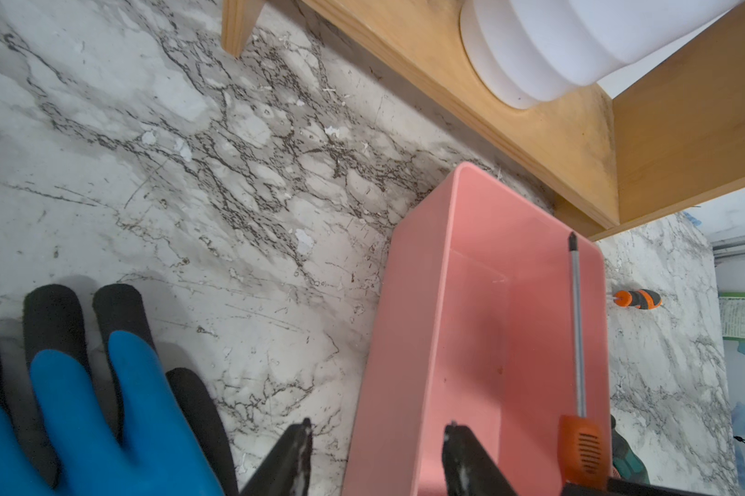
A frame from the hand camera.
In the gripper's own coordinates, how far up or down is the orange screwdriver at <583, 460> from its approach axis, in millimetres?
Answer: Down by 68 mm.
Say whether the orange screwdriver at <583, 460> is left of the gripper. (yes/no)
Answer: No.
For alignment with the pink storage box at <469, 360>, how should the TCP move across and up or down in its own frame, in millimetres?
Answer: Right by 77 mm, down by 95 mm.
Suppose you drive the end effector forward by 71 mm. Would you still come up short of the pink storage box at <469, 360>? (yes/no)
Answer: Yes.
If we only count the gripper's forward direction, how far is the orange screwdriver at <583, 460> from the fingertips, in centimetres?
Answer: 3.6 cm.
